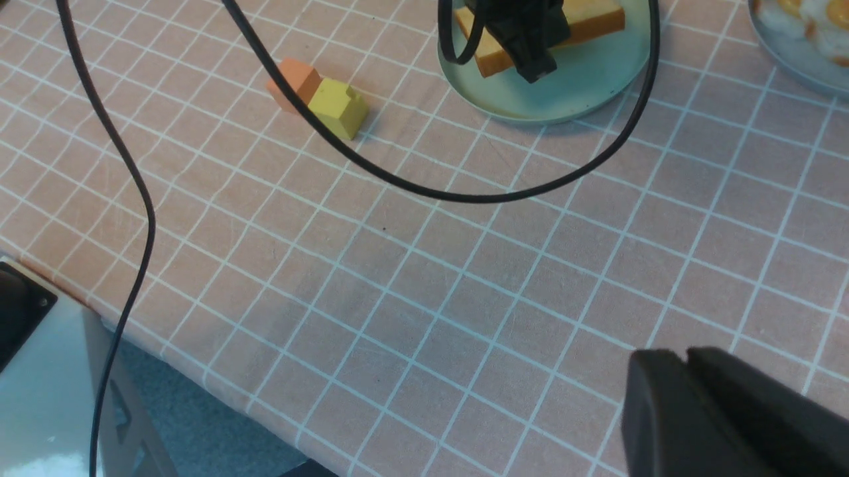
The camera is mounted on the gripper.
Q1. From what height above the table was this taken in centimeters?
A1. 42.9 cm

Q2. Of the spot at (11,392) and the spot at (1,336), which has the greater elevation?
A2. the spot at (1,336)

